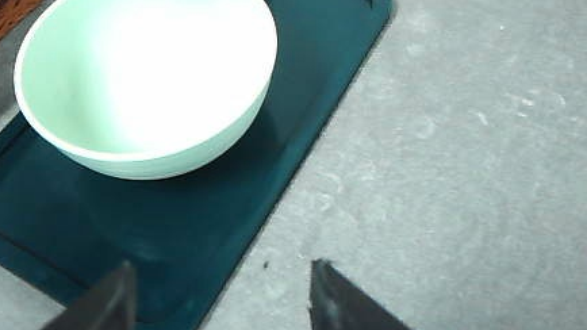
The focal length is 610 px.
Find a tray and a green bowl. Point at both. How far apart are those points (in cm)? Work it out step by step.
Tray: pixel (56, 222), depth: about 32.8 cm
Green bowl: pixel (144, 73), depth: about 35.7 cm
Difference in the image plane: about 9.3 cm
Depth difference = 35.7 - 32.8 = 2.9 cm
Total distance = sqrt(difference in the image plane^2 + depth difference^2) = sqrt(9.3^2 + 2.9^2) = 9.7 cm
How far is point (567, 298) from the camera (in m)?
0.28
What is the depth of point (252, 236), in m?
0.31
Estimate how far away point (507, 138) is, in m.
0.33
